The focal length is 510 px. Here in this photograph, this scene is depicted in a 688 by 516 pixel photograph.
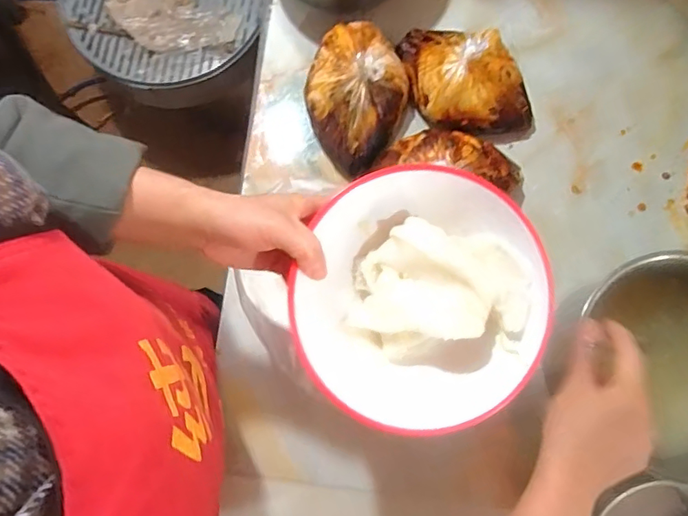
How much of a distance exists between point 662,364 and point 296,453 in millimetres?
399

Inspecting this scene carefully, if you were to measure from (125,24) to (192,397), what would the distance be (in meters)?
1.01

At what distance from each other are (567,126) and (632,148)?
0.271ft

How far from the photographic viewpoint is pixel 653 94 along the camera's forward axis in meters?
0.62

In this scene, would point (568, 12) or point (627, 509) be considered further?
point (568, 12)

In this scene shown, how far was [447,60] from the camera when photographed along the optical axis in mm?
574

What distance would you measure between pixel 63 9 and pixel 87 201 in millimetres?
1037

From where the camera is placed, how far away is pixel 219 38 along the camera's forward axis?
1.08m

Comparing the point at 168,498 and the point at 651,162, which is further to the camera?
the point at 651,162

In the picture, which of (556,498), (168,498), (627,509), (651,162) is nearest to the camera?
(168,498)

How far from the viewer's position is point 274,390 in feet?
1.87

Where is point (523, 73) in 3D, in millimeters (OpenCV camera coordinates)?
(224, -230, 624)

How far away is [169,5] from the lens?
111.2 centimetres

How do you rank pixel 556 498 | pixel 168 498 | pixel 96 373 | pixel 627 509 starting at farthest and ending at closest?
pixel 627 509 > pixel 556 498 > pixel 168 498 > pixel 96 373

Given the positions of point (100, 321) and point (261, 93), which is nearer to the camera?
point (100, 321)

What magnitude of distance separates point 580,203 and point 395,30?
329 millimetres

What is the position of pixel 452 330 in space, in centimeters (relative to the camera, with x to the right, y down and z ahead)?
(8.4, 5.6, 39.1)

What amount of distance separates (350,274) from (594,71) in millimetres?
442

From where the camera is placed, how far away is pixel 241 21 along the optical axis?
3.634 feet

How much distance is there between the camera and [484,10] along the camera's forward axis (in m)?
0.65

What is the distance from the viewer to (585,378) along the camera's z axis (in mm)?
390

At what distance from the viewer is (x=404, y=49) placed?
613 mm

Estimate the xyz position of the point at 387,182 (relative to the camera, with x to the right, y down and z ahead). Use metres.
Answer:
(0.034, -0.058, 0.390)
